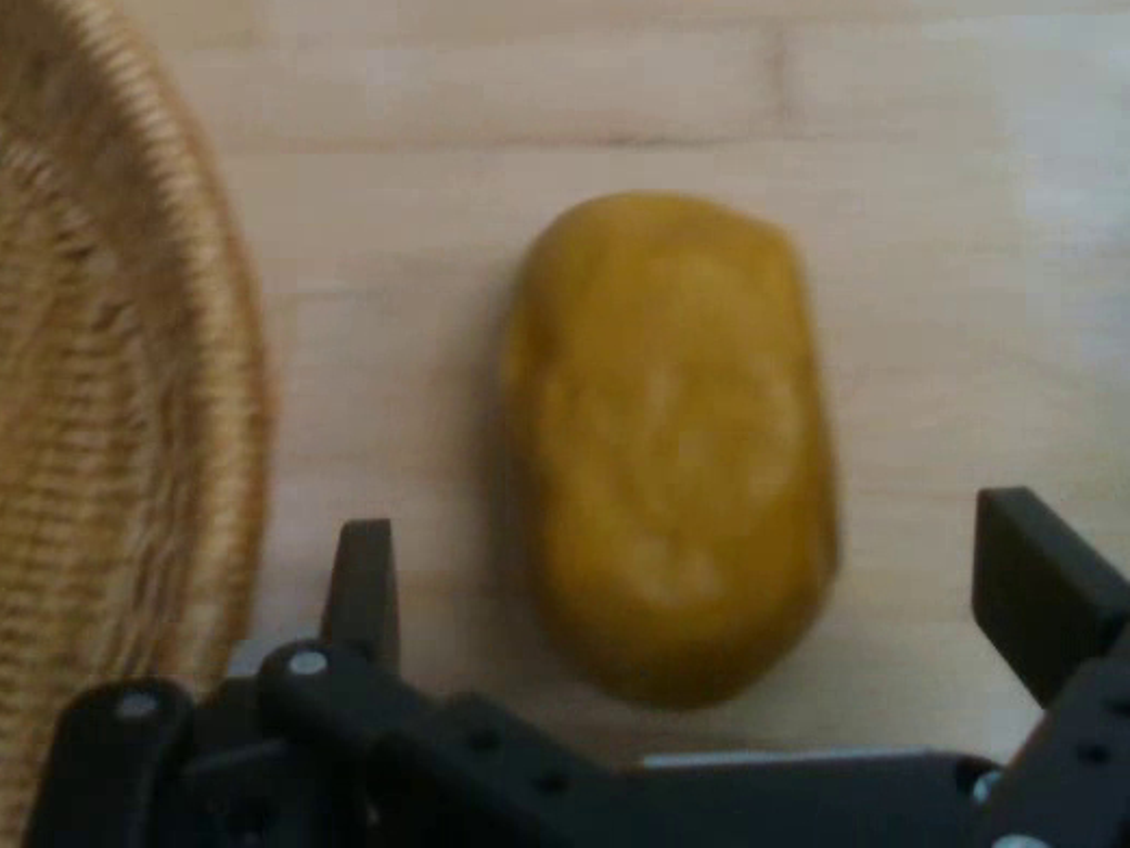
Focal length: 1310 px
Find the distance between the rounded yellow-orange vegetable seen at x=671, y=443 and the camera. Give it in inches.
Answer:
8.4 in
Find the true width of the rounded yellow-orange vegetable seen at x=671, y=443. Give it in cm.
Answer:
5.2 cm
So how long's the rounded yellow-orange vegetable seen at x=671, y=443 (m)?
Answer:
0.088 m
